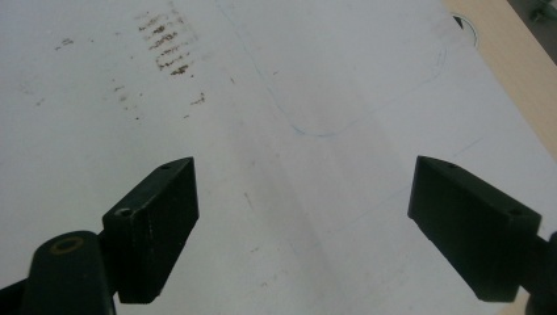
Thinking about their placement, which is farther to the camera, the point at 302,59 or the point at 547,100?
the point at 547,100

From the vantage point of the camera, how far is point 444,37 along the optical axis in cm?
28.1

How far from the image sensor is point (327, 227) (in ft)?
0.779

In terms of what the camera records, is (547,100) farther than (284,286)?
Yes

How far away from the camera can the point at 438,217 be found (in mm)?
87

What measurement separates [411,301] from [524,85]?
256mm

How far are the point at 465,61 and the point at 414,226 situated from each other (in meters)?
0.171

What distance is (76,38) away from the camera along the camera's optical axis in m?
0.253

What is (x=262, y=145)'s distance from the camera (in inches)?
9.70

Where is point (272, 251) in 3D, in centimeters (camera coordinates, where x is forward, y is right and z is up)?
(23.0, -0.4, -7.6)

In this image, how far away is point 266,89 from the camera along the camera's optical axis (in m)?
0.256

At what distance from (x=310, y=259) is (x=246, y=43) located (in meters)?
0.198

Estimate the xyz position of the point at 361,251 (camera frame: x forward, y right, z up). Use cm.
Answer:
(23.6, 6.9, -7.8)

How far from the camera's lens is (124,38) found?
25.6 centimetres

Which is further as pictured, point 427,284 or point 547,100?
point 547,100

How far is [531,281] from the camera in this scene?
2.53 inches

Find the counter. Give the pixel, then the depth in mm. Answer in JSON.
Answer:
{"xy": [499, 72], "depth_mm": 301}

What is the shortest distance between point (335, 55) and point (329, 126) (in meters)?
0.070
